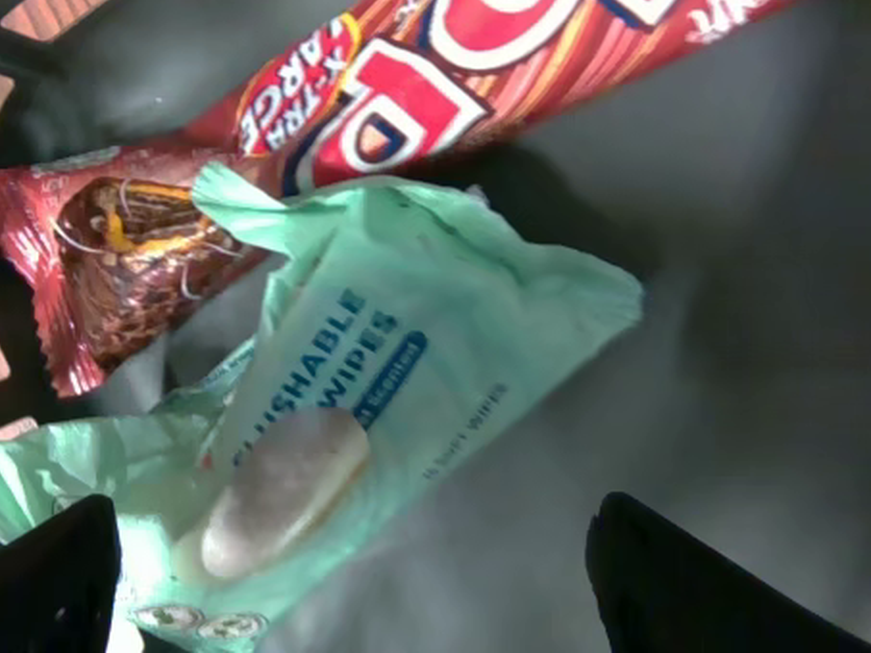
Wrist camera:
Judging by the image, which way, down or up, should the red snack bag located at (475, 45) go to reach the green packet located at (433, 317)?
[A] down
[B] up
[A] down
In which horizontal direction in the image should the gripper be moved to increase its clearance from the green packet located at (433, 317)?
[A] right
[B] left
[B] left
Suppose the red snack bag located at (475, 45) doesn't move. Would the gripper need to move left to come in line with it?
[A] Yes
[B] No
[B] No
fingertips short of the red snack bag located at (475, 45) after moving the gripper 57 mm forward?
[A] No
[B] Yes
[A] No
